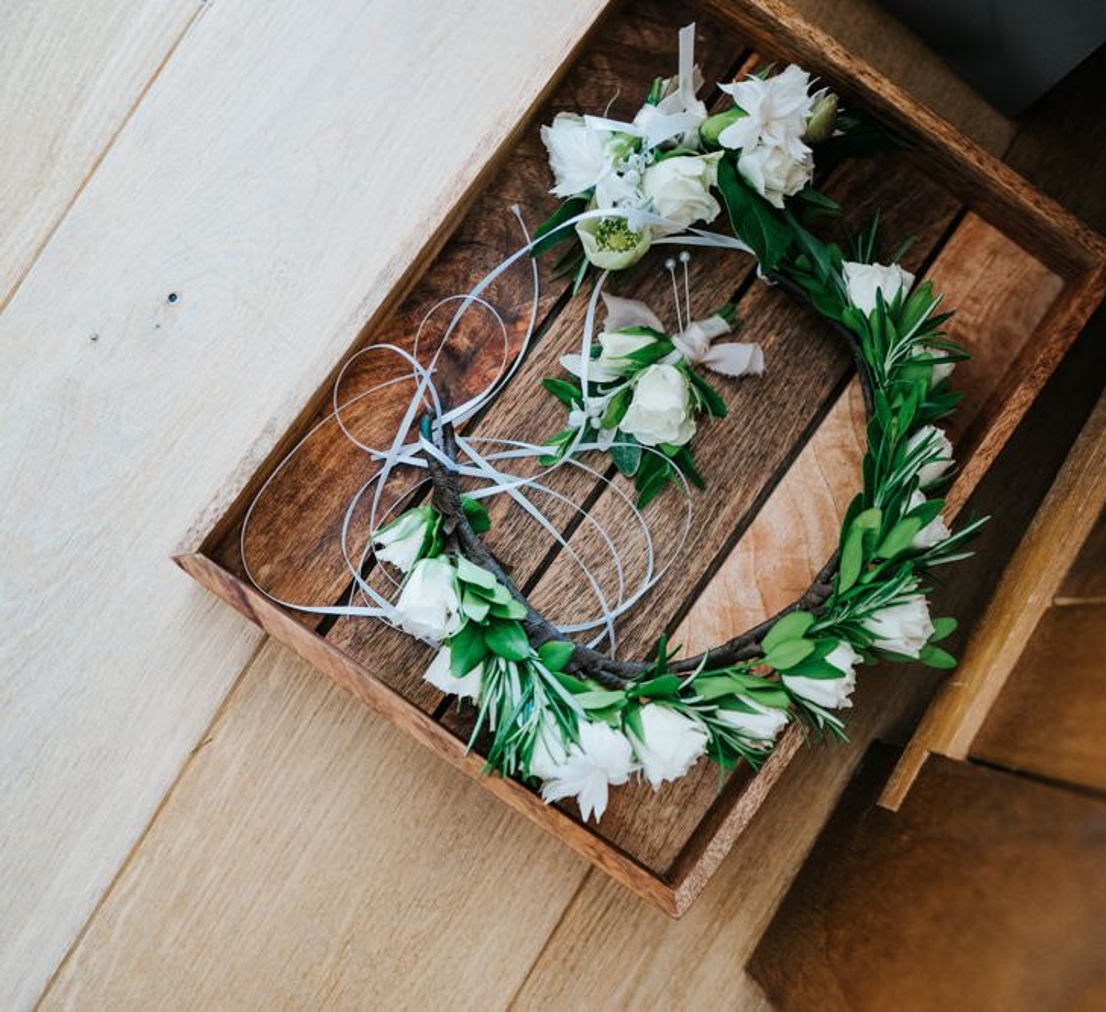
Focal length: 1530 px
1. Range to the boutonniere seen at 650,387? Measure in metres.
0.595 m
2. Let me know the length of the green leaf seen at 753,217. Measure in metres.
0.045 m
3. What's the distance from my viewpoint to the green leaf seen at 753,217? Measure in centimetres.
59.6 cm
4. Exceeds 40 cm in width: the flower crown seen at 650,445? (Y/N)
N
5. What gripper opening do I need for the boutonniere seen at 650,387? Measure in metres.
0.070 m
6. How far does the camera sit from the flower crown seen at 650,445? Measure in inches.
24.2 in
